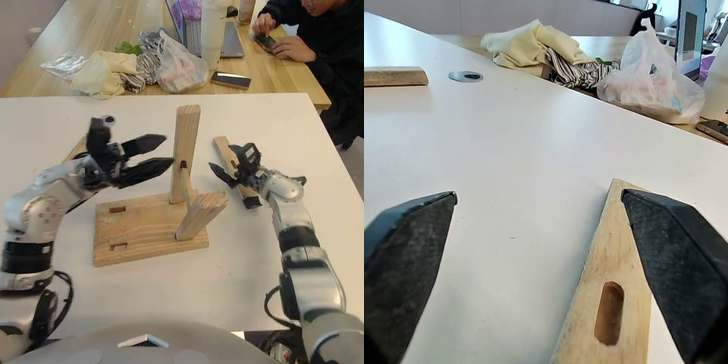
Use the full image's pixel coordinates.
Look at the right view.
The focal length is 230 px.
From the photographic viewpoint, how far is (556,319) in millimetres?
122

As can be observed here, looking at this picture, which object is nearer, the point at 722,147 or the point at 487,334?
the point at 487,334

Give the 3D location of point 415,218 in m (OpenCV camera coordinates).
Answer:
(-0.040, 0.011, 0.068)

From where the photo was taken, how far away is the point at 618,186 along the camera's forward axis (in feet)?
0.623

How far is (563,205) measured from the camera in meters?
0.194

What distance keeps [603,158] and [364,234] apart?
0.243 meters

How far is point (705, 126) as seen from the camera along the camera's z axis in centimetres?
43.0

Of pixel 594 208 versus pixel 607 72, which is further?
pixel 607 72

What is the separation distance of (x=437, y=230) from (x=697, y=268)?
0.263ft

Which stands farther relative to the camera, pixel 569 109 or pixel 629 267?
pixel 569 109

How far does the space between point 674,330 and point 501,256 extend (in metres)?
0.104

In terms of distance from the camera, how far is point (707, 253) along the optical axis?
5.6 centimetres

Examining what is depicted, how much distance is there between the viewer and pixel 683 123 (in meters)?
0.441

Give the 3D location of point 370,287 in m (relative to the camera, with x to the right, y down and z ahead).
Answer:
(-0.040, 0.024, 0.050)

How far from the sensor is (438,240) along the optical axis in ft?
0.269

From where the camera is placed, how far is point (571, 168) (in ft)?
0.797

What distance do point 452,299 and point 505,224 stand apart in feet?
0.200

